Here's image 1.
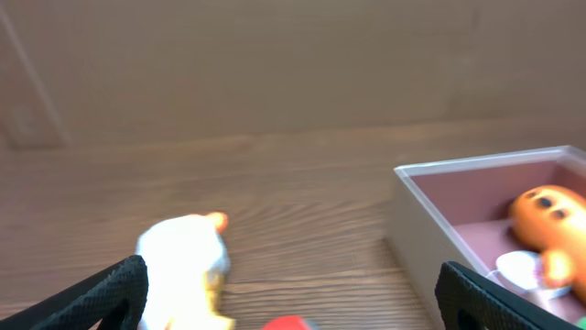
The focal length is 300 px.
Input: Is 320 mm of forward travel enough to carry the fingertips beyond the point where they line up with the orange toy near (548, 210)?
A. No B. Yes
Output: B
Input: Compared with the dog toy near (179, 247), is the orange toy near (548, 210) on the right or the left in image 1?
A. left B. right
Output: B
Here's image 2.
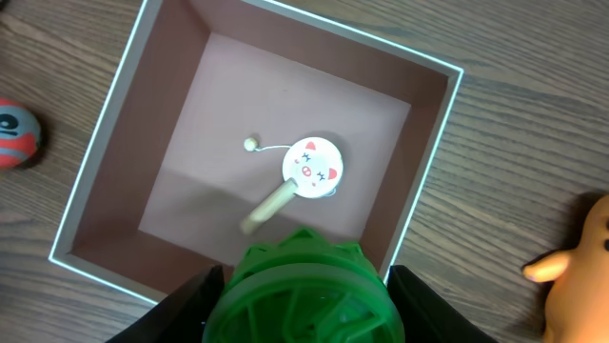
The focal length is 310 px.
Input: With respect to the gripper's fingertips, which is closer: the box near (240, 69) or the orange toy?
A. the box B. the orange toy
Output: A
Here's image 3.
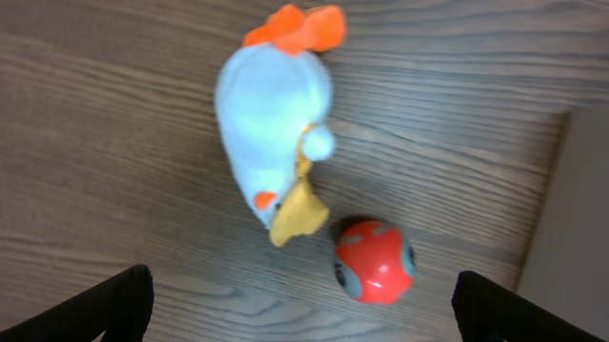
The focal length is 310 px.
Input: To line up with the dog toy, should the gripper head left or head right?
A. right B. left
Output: B
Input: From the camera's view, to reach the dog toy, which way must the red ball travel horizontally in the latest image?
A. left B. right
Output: A
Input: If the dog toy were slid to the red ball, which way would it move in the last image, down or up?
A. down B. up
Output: A
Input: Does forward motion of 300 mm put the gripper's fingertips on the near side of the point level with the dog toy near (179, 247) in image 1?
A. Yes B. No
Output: B
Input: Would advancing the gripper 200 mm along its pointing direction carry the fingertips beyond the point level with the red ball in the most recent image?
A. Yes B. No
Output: A
